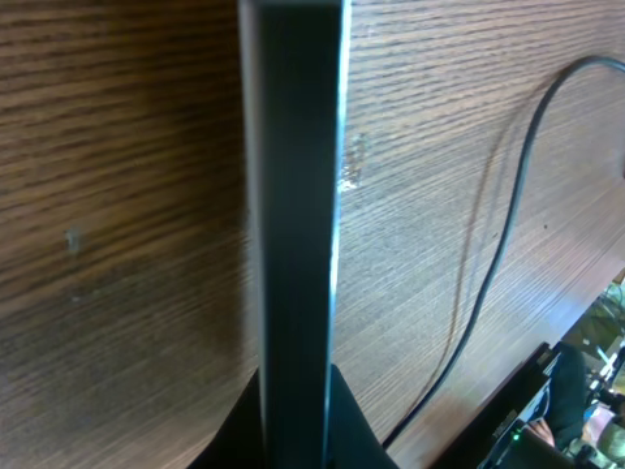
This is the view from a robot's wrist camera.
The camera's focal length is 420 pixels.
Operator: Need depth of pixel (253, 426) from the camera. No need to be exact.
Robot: 65 mm
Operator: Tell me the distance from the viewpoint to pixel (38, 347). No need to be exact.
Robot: 90 mm
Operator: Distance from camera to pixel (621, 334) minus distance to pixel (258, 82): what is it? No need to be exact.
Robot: 2008 mm
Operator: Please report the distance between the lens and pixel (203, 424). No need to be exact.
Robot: 141 mm
